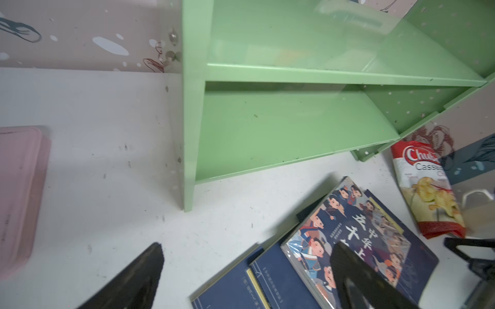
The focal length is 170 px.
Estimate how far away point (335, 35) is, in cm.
19.0
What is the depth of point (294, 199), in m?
0.390
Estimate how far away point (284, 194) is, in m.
0.390
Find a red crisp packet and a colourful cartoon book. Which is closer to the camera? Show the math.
Red crisp packet: at (421, 177), depth ≈ 50.1 cm
Colourful cartoon book: at (349, 219), depth ≈ 35.4 cm
Comparison: 35.4 < 50.1
Closer to the camera: colourful cartoon book
